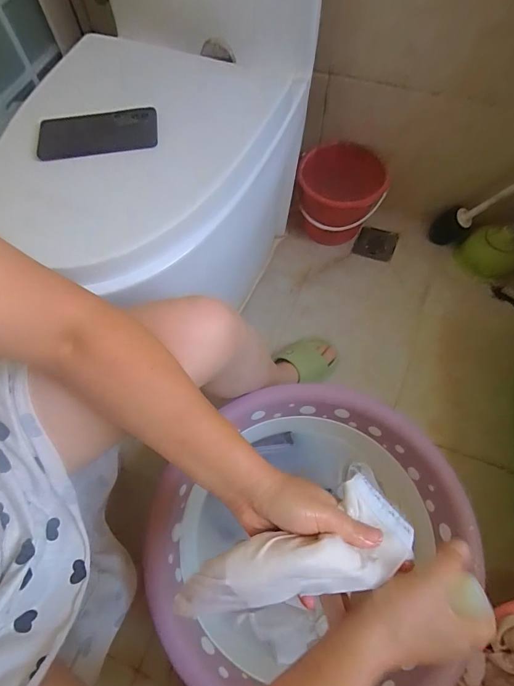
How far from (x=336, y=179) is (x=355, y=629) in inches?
34.79

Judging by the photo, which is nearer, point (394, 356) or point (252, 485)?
point (252, 485)

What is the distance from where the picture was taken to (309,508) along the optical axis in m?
0.267

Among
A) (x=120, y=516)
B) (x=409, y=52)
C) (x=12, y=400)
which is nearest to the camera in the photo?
(x=12, y=400)

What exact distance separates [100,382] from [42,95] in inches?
21.74

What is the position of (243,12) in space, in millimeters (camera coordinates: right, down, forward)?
(-28, -608, 761)

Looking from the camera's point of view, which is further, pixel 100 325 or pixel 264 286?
pixel 264 286

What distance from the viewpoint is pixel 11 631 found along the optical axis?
0.317m

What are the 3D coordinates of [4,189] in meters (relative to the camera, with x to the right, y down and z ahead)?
(-0.360, -0.210, 0.535)

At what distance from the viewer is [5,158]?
53.3 cm

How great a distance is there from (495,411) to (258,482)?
697 mm

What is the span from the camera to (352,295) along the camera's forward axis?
36.45 inches

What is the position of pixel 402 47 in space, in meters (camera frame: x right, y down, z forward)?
(0.288, -0.574, 0.800)

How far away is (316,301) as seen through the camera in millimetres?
932

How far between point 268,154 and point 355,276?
1.553 feet

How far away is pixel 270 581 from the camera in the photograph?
247 millimetres

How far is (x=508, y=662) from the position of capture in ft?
1.502

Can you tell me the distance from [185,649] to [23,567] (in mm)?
281

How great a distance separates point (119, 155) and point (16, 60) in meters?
0.644

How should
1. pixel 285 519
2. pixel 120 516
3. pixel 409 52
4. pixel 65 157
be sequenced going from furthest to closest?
pixel 409 52, pixel 120 516, pixel 65 157, pixel 285 519

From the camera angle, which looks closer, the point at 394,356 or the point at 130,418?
the point at 130,418

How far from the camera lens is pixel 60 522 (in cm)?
39.3

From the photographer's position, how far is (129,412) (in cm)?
28.3
